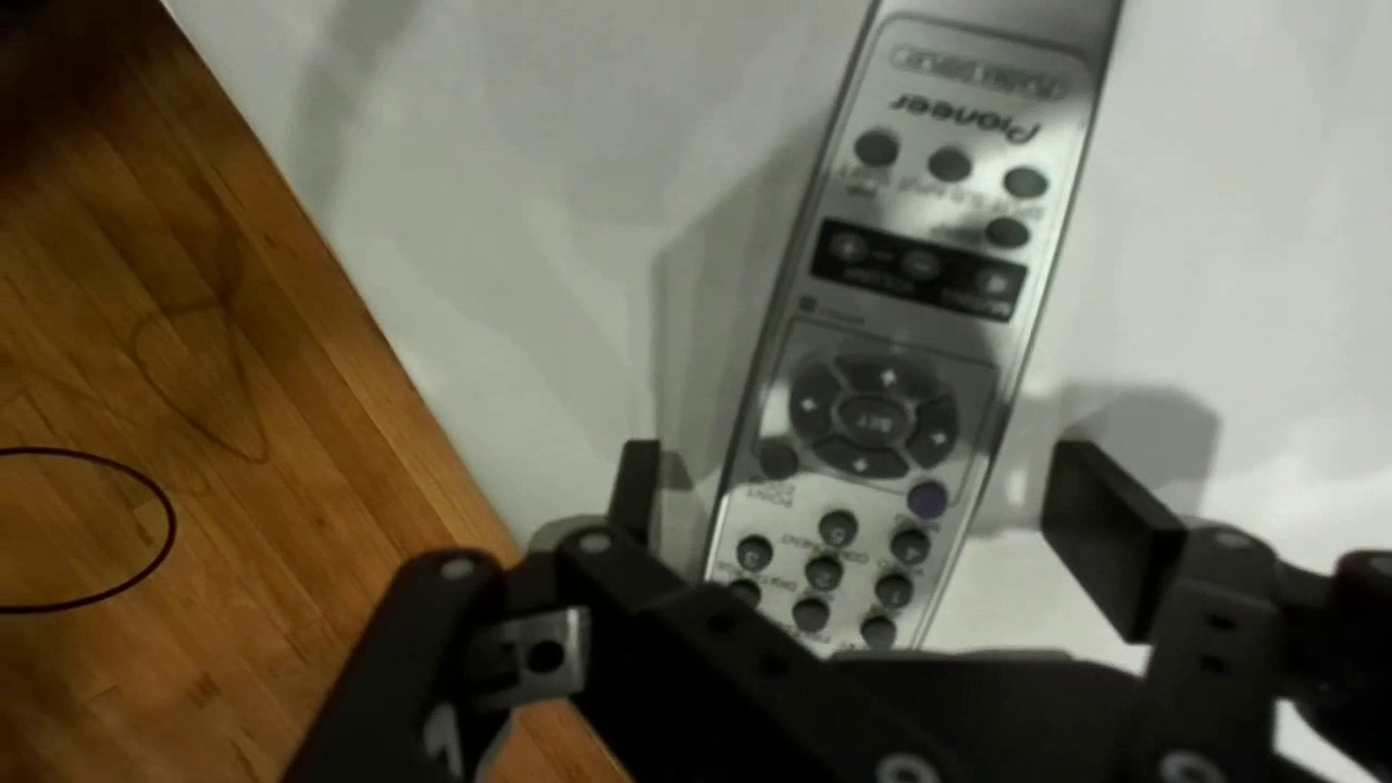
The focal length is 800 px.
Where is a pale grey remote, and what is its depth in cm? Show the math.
Location: (910, 289)
Opposite edges: (782, 270), (1028, 344)
Apparent span = √((1028 - 782)² + (344 - 270)²) = 257 px
Physical span ≈ 4.3 cm
Depth = focal length · physical span / apparent span = 800 · 4.3 / 257 = 13.4 cm
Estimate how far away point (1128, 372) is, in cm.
15.9
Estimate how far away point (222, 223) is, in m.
0.73
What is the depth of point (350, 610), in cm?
85.9
